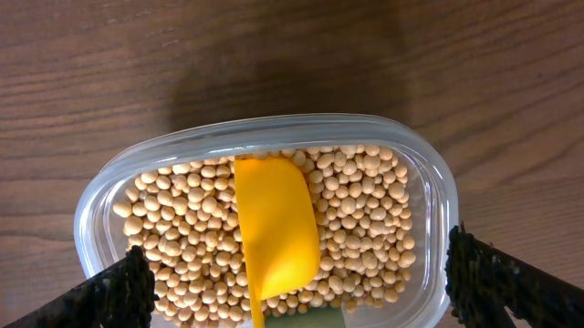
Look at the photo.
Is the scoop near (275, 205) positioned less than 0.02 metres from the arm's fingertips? no
